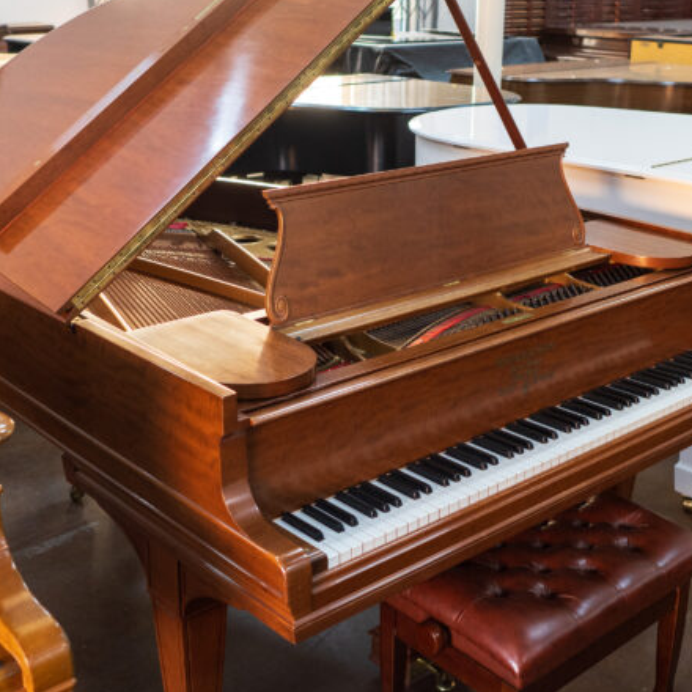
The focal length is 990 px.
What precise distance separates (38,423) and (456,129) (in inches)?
73.7

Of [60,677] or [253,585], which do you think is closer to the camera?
[60,677]

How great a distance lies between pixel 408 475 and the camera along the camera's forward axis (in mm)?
1810

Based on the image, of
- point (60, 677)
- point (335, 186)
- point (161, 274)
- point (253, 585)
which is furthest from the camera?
point (161, 274)

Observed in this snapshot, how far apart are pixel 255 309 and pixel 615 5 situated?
10715mm

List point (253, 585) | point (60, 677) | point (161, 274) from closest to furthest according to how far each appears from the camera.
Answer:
point (60, 677) < point (253, 585) < point (161, 274)

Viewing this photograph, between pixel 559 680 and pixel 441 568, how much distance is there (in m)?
0.35

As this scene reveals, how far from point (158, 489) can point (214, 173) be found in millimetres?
559

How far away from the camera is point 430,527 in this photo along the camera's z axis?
5.62 ft

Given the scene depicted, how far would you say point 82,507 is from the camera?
3250mm

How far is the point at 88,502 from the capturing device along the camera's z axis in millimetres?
3272

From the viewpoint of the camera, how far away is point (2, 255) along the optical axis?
68.2 inches

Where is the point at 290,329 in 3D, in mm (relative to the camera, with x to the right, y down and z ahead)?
(-103, -31, 1832)

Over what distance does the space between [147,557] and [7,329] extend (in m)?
0.62

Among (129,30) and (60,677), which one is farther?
(129,30)

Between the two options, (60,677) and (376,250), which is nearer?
(60,677)

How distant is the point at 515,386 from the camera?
78.3 inches

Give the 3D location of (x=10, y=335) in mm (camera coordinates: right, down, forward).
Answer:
(-722, -22, 2144)

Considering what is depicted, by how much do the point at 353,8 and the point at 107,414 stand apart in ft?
2.81

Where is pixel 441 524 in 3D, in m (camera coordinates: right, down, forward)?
(0.17, 0.31, 1.73)

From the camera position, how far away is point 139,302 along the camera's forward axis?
221 centimetres

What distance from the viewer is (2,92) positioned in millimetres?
2614

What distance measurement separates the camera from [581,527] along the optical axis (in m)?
2.11
